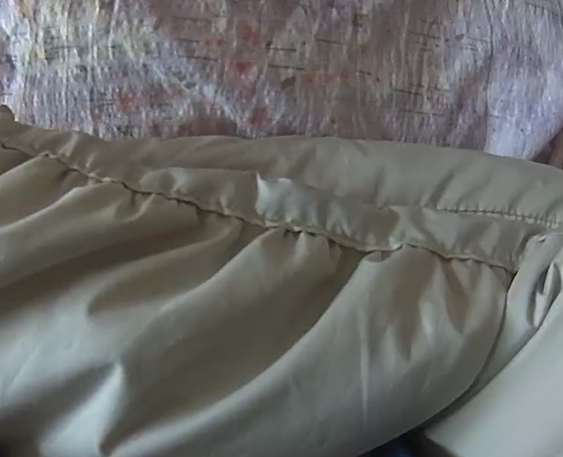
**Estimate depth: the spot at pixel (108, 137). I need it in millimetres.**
135 millimetres

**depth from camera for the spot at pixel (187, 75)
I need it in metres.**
0.124 metres

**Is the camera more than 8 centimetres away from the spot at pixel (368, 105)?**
yes

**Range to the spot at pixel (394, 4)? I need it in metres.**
0.136 metres

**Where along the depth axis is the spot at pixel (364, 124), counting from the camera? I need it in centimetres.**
14.0 centimetres

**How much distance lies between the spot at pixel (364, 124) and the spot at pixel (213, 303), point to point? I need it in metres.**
0.085 metres

